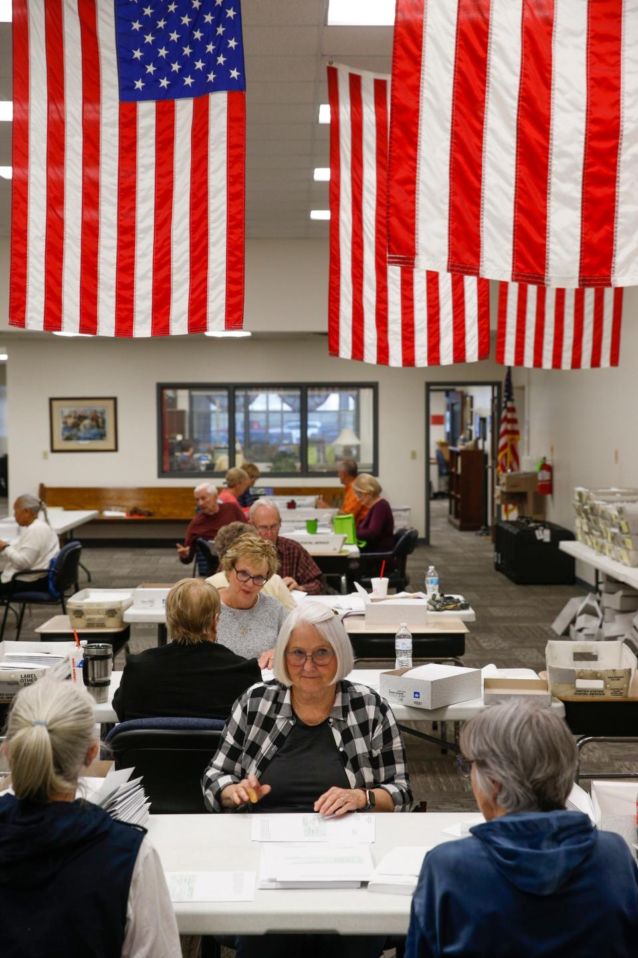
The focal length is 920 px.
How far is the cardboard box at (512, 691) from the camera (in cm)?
367.6
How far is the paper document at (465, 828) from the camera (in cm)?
251.8
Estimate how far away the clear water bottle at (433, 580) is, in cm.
565.2
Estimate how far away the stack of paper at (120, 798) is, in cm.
242.2
